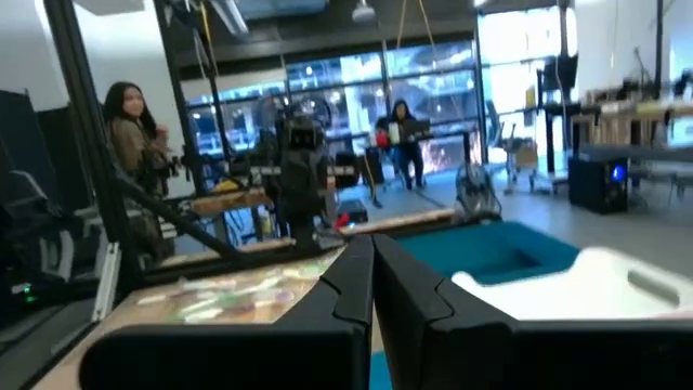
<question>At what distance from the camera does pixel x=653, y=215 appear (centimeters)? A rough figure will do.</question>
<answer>298 centimeters from the camera.</answer>
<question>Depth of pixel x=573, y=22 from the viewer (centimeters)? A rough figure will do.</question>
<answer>397 centimeters.</answer>
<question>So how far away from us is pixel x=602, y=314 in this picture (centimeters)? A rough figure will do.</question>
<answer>Depth: 39 centimeters.</answer>
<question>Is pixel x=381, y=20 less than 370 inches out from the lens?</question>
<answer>Yes.</answer>
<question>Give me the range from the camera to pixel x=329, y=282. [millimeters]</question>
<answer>74 millimeters, roughly.</answer>
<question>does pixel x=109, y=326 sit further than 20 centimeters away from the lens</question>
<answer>Yes.</answer>
